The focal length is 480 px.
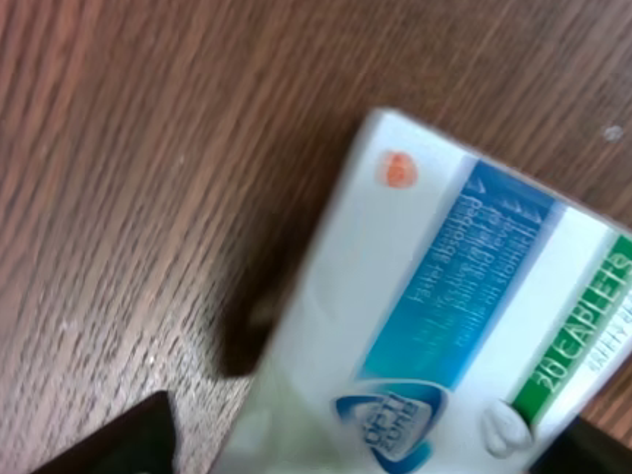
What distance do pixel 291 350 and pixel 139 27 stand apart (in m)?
0.07

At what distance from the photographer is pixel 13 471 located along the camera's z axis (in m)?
0.13

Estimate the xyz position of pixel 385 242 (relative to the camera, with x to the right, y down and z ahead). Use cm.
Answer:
(1.1, 0.1, 7.0)

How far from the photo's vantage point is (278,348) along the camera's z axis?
80 mm

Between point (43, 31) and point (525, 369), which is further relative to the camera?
point (43, 31)

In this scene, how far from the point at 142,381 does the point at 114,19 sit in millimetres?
79

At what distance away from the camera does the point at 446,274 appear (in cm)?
7.0

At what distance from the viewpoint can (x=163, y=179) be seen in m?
0.10

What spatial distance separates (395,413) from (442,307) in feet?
0.07

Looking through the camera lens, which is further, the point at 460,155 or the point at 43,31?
the point at 43,31

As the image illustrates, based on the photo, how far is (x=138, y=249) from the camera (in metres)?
0.11

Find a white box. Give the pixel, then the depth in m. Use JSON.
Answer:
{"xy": [454, 331], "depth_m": 0.072}

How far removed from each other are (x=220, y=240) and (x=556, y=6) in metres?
0.08

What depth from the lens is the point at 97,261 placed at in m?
0.11

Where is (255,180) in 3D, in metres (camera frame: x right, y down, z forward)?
(-0.012, -0.011, 0.098)

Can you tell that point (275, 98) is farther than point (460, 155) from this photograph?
Yes

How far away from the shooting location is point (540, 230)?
0.220 feet

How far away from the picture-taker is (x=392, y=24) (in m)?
0.09
